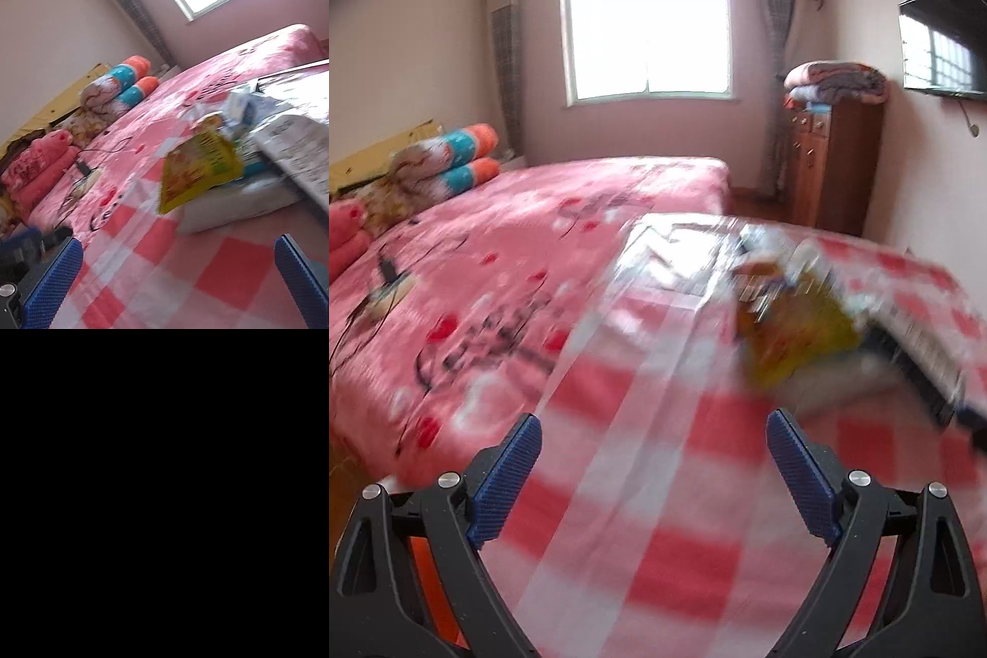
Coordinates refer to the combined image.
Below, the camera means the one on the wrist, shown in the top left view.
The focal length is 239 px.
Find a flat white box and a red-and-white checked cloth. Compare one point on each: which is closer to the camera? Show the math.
Flat white box: at (236, 201), depth ~ 20.8 cm
Red-and-white checked cloth: at (217, 303), depth ~ 16.7 cm
Compare the depths: 16.7 < 20.8
Closer: red-and-white checked cloth
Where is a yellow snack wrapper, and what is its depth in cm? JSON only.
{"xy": [198, 167], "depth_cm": 24.1}
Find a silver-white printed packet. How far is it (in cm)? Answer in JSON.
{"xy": [325, 155], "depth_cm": 15.4}
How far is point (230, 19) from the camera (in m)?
2.258
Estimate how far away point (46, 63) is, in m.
2.117
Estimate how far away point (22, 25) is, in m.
1.865
